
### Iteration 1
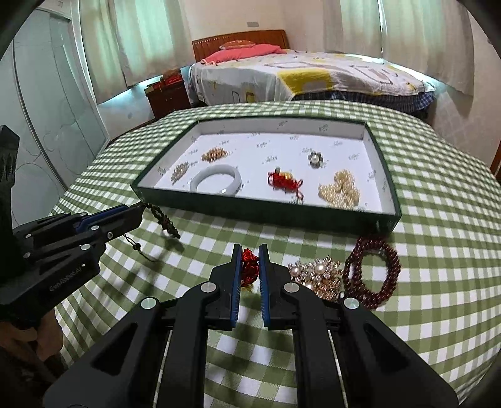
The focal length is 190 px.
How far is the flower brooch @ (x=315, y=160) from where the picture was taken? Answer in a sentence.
I'd say 24.8 cm.
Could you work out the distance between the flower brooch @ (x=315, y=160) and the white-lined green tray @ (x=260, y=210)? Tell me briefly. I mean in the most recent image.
Somewhere around 11.8 cm.

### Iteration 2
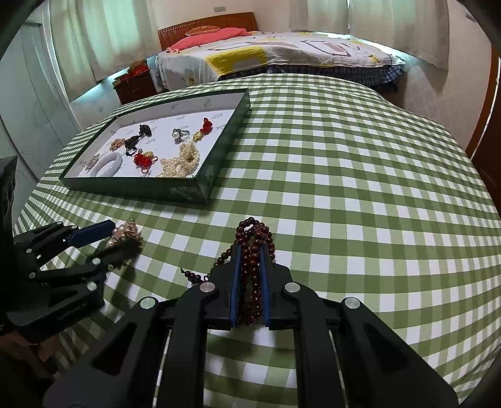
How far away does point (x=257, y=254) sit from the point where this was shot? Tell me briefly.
11.1 cm from the camera.
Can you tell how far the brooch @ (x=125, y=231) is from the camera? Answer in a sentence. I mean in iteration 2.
It's roughly 15.5 cm from the lens.
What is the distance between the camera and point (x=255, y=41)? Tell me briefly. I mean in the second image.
Roughly 74.5 cm from the viewpoint.
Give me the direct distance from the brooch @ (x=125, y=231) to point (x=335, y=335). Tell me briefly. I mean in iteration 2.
roughly 18.4 cm
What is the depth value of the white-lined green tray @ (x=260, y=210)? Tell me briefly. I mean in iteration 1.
Looks like 18.7 cm.
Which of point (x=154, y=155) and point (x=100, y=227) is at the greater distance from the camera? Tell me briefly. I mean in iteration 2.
Farther: point (x=154, y=155)
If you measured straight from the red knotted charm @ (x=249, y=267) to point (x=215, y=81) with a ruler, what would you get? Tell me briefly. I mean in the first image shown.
Close to 135.1 cm.
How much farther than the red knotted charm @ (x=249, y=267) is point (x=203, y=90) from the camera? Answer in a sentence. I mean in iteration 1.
My estimate is 141.7 cm.
